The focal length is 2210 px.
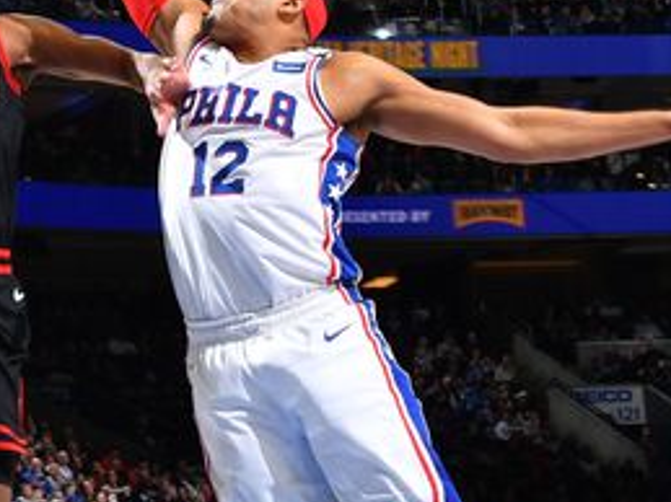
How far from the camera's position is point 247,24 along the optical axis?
6831 millimetres

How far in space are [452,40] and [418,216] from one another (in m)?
3.00

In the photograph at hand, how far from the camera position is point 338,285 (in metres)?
6.58

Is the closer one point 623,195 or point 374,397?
point 374,397

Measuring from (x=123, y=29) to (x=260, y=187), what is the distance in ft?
94.7

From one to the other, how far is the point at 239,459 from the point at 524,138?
1.24 metres

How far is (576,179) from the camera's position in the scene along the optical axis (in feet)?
126

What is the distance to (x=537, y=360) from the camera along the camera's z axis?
131 ft

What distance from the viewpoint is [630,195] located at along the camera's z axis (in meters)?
38.5

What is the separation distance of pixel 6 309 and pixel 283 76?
1434 millimetres

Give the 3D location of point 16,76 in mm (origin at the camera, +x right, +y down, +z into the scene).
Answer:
(-1112, -612, 7661)

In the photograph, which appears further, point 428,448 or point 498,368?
point 498,368

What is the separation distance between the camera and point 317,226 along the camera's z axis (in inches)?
258

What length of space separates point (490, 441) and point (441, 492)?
101 feet

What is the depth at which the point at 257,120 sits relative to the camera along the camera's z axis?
6608 millimetres

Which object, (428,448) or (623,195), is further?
(623,195)

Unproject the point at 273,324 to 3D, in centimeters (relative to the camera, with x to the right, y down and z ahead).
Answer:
(-18, 21, 643)

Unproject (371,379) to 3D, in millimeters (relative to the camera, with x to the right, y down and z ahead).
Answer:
(101, 364, 6338)

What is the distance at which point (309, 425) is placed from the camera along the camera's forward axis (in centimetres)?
632

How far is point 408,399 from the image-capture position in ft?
21.3

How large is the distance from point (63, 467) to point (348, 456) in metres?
22.4
